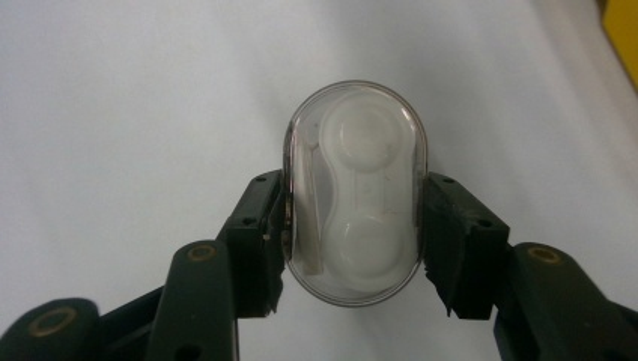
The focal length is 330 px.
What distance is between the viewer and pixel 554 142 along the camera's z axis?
16.4 centimetres

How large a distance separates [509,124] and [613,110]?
2.09 inches

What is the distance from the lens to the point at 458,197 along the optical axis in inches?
3.08

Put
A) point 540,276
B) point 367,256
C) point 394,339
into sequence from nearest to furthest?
point 540,276 → point 367,256 → point 394,339

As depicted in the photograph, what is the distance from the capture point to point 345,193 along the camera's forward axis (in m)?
0.079

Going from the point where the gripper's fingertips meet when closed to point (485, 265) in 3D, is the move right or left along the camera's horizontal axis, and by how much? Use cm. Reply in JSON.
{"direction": "right", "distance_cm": 2.5}

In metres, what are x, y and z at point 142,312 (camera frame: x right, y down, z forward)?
(-0.034, 0.025, 0.062)

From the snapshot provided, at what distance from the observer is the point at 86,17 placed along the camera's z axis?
0.541 ft

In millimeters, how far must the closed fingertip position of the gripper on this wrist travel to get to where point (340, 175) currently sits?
34

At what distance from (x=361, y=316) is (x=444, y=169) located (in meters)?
0.084

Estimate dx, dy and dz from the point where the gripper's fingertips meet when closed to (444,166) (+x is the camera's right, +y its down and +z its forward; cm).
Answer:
(5.4, -1.3, 5.1)

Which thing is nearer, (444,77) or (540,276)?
(540,276)

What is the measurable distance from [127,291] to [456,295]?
15.7 cm

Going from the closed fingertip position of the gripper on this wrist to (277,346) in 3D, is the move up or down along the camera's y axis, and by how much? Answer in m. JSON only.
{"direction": "down", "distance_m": 0.076}

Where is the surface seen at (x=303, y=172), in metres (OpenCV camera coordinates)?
(-0.004, -0.002, 0.081)

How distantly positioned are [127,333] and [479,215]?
0.073m

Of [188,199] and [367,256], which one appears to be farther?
[188,199]

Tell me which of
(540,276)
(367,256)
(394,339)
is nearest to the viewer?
(540,276)

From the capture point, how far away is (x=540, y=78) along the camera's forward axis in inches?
6.48

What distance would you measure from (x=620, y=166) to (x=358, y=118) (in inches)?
6.50

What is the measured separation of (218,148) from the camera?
16.3 cm

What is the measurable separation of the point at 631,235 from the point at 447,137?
10.4 cm

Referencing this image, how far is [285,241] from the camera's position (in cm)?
8.3

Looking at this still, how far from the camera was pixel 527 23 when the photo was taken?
16.5cm

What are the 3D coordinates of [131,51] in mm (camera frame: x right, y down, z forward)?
(-95, -65, 164)

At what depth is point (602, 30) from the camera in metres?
0.165
